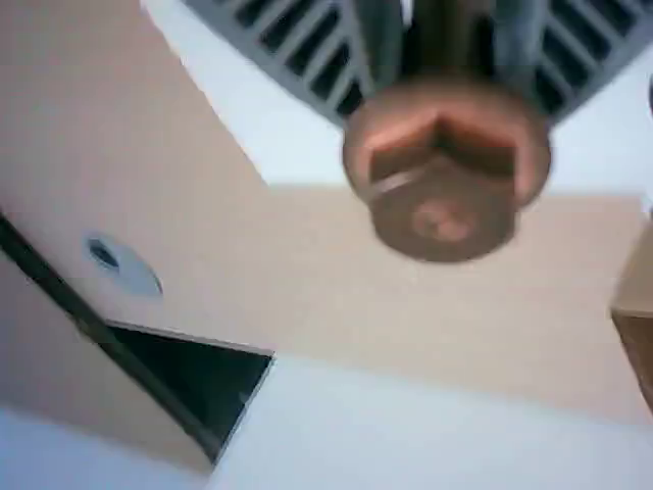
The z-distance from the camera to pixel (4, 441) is 7.9 inches.
